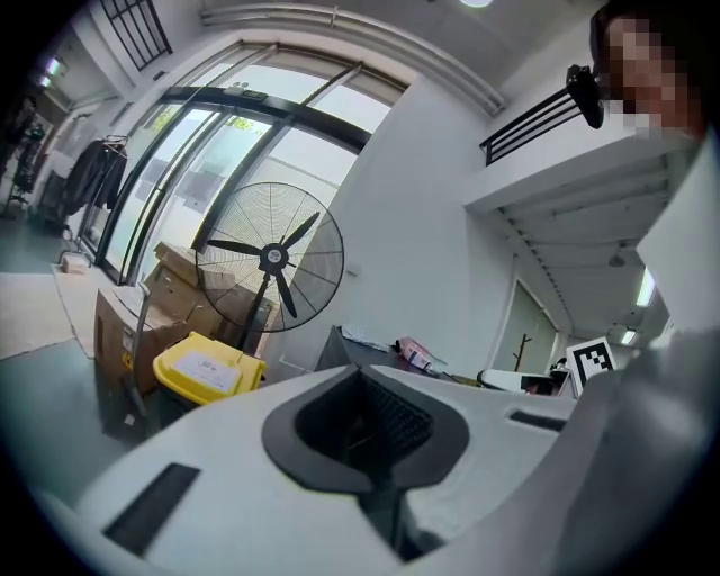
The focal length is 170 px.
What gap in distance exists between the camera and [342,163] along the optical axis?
156.2 centimetres

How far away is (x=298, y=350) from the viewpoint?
1122 millimetres

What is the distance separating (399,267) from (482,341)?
1392mm

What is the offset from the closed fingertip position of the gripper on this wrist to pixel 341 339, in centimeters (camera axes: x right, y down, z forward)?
(-8.6, 17.2, 58.9)

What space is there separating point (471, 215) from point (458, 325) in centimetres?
120.7

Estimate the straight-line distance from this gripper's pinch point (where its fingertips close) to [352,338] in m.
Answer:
0.660

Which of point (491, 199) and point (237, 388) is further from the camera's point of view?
point (491, 199)

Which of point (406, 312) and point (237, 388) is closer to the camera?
point (237, 388)

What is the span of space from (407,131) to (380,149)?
0.496 m

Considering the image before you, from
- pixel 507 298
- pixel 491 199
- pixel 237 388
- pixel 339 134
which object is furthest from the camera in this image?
pixel 507 298

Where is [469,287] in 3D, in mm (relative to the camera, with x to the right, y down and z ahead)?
(1137, 12, 1578)

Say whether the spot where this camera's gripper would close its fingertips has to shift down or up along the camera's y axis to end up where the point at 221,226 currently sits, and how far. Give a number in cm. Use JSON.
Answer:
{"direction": "up", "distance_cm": 33.5}

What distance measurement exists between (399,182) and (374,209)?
39.0 cm

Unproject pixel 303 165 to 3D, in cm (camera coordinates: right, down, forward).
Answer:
(-56.8, -121.0, 144.6)

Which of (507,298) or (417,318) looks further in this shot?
(507,298)

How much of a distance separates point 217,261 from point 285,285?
0.353 metres

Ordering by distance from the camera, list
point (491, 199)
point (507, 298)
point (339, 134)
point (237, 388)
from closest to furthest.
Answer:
1. point (237, 388)
2. point (491, 199)
3. point (339, 134)
4. point (507, 298)

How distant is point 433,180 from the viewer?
4.717ft

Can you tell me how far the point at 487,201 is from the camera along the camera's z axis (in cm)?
134.4

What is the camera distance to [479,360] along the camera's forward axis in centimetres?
166.9

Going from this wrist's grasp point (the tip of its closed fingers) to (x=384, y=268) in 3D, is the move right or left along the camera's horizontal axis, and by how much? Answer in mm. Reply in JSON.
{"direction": "right", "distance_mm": 181}

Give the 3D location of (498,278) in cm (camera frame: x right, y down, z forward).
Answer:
(171.8, -9.8, 175.4)

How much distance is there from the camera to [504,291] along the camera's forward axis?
1.802m

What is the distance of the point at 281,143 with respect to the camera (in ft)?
4.509

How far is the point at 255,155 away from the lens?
127.2cm

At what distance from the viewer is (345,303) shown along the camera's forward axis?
1222mm

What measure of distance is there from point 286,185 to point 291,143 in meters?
1.225
